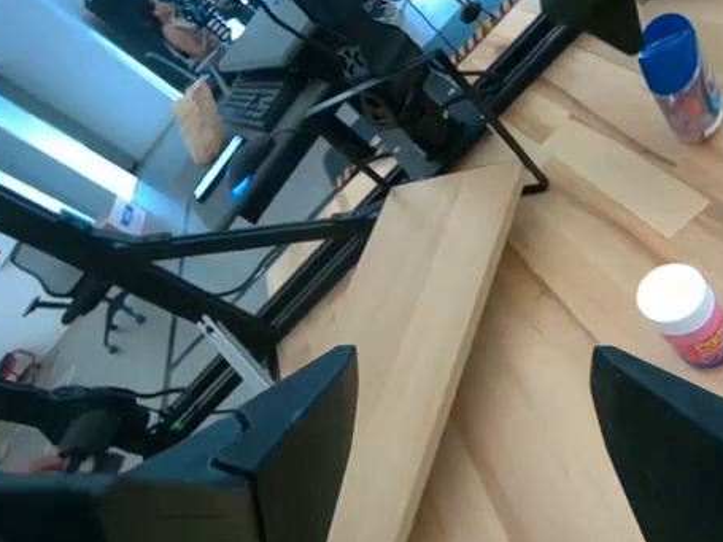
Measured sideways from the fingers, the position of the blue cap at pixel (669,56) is 16 centimetres right.
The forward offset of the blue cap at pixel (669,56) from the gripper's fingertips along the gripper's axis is 31 centimetres.
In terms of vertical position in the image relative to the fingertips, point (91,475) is further down.
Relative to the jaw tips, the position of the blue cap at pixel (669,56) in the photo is higher.
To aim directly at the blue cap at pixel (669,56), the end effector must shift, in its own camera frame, up.
